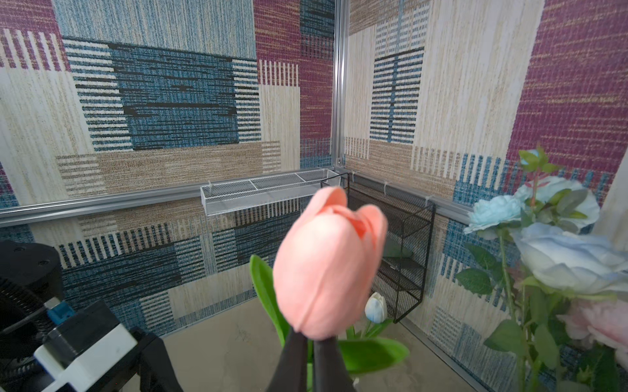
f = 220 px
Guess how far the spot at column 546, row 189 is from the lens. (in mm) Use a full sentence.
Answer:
The depth of the spot at column 546, row 189 is 287 mm.
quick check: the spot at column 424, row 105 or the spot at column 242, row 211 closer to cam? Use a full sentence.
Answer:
Of the spot at column 242, row 211 and the spot at column 424, row 105, the one nearer the lens is the spot at column 424, row 105.
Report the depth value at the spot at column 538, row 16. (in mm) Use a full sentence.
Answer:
The distance between the lens and the spot at column 538, row 16 is 358 mm.
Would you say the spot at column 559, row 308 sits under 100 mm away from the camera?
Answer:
no
